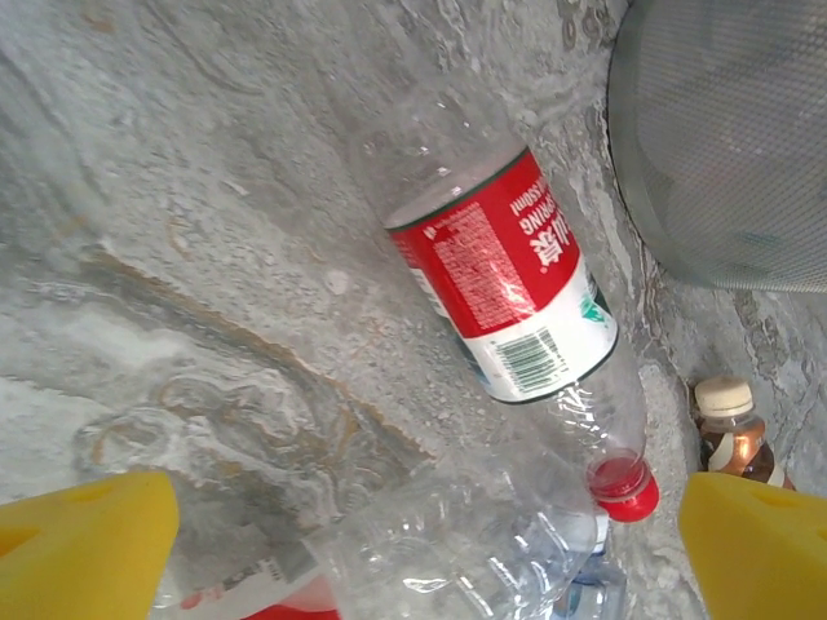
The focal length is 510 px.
* **the red-and-white labelled bottle @ column 460, row 194 offset from gripper (L/R):** Right: 1.2 cm
* **the brown bottle @ column 733, row 439 offset from gripper (L/R):** Right: 19.9 cm
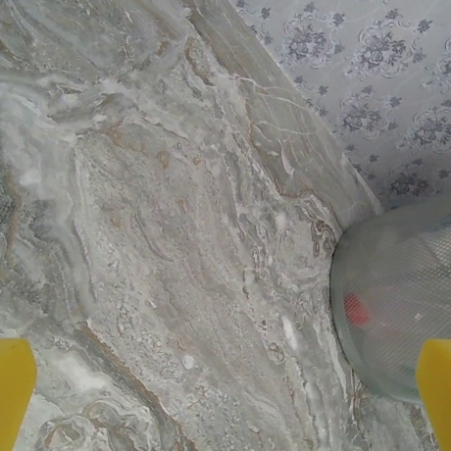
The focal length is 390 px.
* **the bin @ column 403, row 264 offset from gripper (L/R):** Right: 16.9 cm
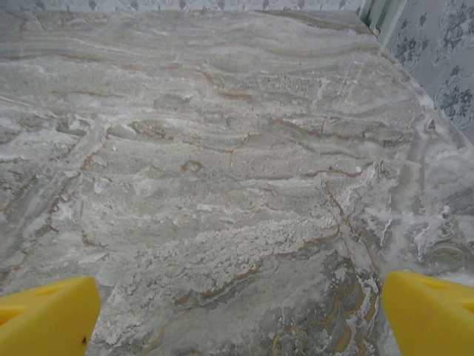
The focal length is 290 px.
* **the patterned wallpaper @ column 432, row 40 offset from gripper (L/R):** Right: 24.0 cm
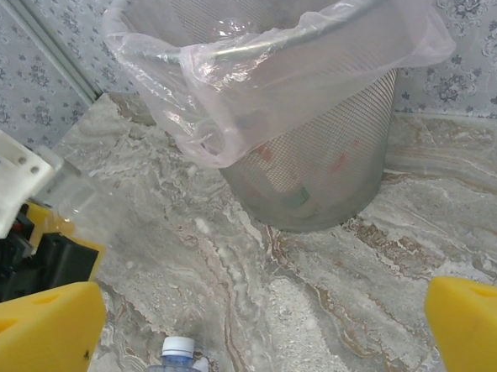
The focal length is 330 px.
* **the white cap @ column 174, row 346 offset from gripper (L/R):** Left: 8.8 cm
